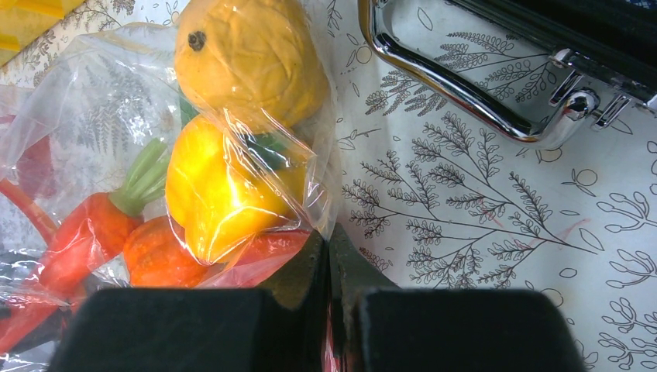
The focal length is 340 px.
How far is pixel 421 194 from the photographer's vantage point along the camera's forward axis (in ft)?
0.567

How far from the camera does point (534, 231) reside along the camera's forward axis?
0.148 m

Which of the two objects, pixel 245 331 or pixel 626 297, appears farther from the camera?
pixel 626 297

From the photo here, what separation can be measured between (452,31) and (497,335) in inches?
6.18

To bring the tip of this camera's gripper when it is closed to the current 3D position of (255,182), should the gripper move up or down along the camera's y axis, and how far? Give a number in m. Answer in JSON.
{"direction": "up", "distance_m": 0.022}

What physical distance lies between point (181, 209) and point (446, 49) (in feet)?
0.507

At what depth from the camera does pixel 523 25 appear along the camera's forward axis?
4.37 inches

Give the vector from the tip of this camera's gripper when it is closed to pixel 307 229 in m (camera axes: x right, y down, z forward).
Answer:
(-0.011, 0.001, 0.015)

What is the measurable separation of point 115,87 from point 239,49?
0.561ft

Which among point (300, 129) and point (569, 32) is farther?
point (300, 129)

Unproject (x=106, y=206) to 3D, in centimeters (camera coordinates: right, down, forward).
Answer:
(-16.1, 1.2, 23.8)

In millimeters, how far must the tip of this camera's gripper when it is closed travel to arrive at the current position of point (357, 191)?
49

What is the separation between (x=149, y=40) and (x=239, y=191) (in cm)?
17.2

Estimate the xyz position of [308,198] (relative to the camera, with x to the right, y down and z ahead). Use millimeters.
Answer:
(-11, 4, 166)

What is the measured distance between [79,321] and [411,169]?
15.8 cm

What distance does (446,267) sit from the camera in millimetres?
171

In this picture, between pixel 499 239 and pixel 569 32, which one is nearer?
pixel 569 32

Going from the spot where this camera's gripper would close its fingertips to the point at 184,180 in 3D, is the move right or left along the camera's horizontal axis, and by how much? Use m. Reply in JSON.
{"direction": "left", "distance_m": 0.074}

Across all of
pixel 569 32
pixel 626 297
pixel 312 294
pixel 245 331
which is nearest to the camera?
pixel 245 331

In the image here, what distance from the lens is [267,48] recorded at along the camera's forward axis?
0.144 m

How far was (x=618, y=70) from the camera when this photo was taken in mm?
98

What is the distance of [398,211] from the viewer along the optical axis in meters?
0.181

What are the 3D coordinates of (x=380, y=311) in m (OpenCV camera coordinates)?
(0.005, 0.012, 0.032)

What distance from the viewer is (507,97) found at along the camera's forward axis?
14.7cm

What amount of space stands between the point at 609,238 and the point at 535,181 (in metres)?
0.035

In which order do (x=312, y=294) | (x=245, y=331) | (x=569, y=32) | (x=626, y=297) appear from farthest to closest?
(x=626, y=297), (x=569, y=32), (x=312, y=294), (x=245, y=331)

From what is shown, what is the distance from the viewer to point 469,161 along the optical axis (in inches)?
6.24
